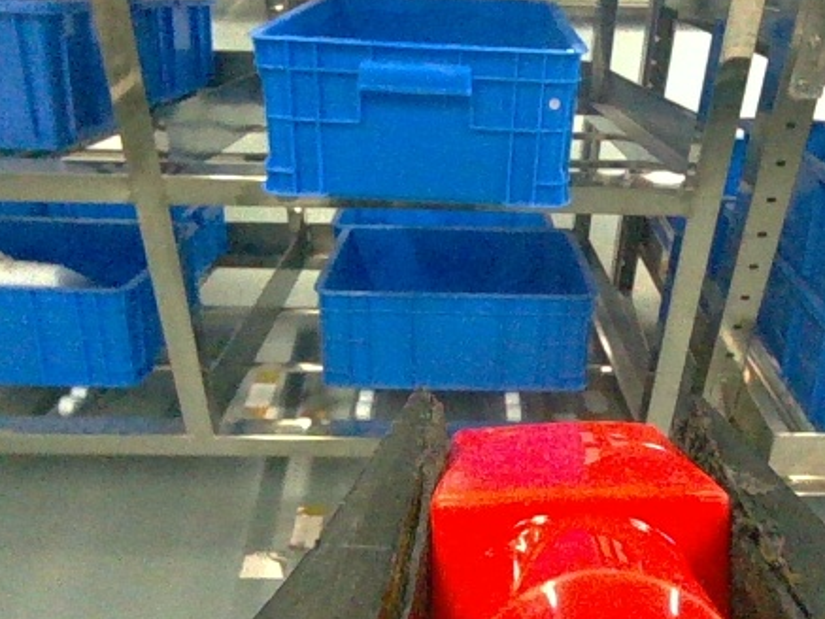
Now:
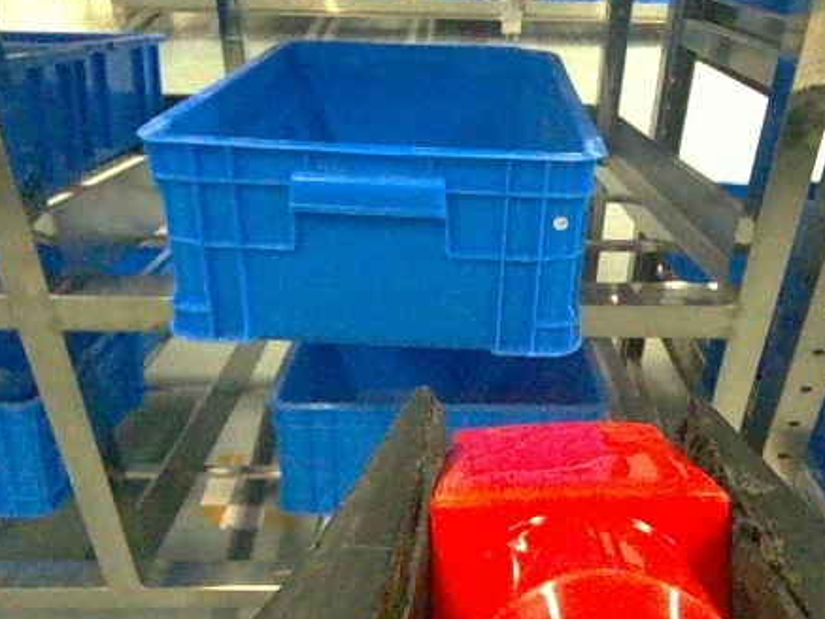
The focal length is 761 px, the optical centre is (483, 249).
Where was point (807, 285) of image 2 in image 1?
[750, 178]
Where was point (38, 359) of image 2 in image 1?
[149, 230]
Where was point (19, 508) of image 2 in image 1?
[111, 379]
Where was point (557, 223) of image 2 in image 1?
[552, 103]
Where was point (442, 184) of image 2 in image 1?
[468, 70]
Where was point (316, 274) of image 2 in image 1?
[374, 142]
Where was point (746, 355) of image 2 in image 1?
[702, 232]
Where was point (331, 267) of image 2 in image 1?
[385, 136]
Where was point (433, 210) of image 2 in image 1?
[461, 89]
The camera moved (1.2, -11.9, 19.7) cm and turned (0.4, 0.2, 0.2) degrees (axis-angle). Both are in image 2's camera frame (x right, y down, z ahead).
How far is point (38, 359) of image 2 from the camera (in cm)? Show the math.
In image 1: (149, 230)
Lens distortion: small
Corrected for the turn = (149, 230) rotated by (-0.4, -0.2, -0.2) degrees = (146, 236)
Shift in y = 236 - 359 = -123 px
Pixels from centre = 236 - 249 = -13 px
Depth = (focal length * move down - pixels from centre * move ahead) / shift = (761 * (-11.9) - (-13) * 19.7) / (-123) = (-9055.9 - (-256.1)) / (-123) = -8799.8 / (-123) = 71.5 cm
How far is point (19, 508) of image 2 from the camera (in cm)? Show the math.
In image 1: (111, 379)
Lens distortion: small
Corrected for the turn = (111, 379) rotated by (-0.4, -0.2, -0.2) degrees = (108, 386)
Shift in y = 386 - 508 = -122 px
Pixels from centre = 386 - 249 = 137 px
Depth = (focal length * move down - pixels from centre * move ahead) / shift = (761 * (-11.9) - 137 * 19.7) / (-122) = (-9055.9 - 2698.9) / (-122) = -11754.8 / (-122) = 96.4 cm
